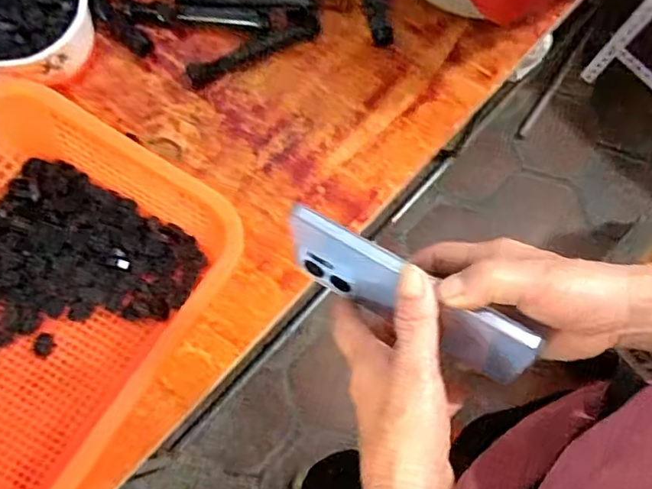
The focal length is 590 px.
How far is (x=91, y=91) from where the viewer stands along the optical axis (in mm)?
638

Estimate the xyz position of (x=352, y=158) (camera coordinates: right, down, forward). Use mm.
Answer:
(31, -87, 628)

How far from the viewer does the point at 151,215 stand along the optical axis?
587 mm

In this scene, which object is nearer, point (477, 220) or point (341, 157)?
point (341, 157)

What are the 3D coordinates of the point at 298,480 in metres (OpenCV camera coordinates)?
(-0.052, 0.468, 1.144)

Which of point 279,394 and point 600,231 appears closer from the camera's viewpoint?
point 279,394

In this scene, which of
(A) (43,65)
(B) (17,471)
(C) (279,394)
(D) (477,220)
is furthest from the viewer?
(D) (477,220)

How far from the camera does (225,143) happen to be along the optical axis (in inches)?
24.87

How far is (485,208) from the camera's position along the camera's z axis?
133.6cm

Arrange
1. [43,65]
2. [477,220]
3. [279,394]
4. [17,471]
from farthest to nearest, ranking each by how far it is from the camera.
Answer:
[477,220], [279,394], [43,65], [17,471]

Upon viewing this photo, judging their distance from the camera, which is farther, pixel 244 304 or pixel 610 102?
pixel 610 102

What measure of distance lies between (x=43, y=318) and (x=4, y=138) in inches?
6.17

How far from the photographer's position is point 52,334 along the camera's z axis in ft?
1.827

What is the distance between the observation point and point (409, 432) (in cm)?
28.6

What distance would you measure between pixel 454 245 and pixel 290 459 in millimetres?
909

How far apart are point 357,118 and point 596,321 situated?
1.268ft

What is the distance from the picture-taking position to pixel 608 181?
1.344 meters

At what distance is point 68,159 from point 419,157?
333mm

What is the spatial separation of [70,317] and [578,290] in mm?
442

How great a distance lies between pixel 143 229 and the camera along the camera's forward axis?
1.916 ft

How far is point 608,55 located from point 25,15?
120.2 cm

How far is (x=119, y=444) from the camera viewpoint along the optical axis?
1.730ft

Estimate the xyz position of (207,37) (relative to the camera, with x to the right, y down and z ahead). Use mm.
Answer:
(-115, -208, 656)
